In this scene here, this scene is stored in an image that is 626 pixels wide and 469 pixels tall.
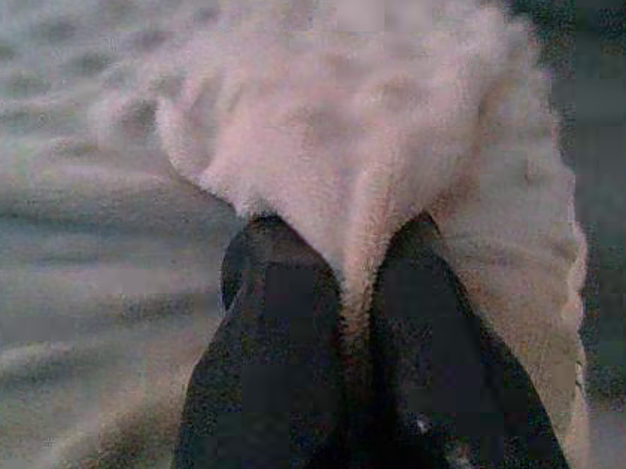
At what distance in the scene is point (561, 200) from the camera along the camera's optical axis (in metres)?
0.131

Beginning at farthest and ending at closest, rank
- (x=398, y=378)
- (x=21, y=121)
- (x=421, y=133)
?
(x=21, y=121) > (x=421, y=133) > (x=398, y=378)

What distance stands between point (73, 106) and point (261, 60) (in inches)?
1.64

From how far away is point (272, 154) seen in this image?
0.298ft

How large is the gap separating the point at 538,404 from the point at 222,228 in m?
0.060

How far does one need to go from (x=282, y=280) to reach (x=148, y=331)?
0.035 metres

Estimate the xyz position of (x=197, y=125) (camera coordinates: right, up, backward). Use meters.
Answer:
(-0.021, 0.020, -0.110)

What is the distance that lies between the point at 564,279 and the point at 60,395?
0.294 feet

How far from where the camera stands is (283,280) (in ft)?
0.232

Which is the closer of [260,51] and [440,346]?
[440,346]

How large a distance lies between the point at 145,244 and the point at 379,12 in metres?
0.095

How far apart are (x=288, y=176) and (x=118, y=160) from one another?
0.143ft

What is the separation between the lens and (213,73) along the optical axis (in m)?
0.128

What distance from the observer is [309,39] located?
0.147 meters

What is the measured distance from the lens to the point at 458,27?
15.6 centimetres

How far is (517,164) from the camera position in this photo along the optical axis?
0.131 meters

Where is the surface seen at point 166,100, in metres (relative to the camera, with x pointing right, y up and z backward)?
(-0.030, 0.027, -0.121)

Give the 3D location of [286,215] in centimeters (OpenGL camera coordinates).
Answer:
(-0.4, 0.3, -8.3)

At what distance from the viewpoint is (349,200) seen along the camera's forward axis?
0.081m

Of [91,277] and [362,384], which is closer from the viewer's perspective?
[362,384]

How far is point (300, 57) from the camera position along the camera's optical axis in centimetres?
13.3

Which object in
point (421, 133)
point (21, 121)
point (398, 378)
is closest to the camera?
point (398, 378)

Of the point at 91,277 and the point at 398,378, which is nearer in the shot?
the point at 398,378
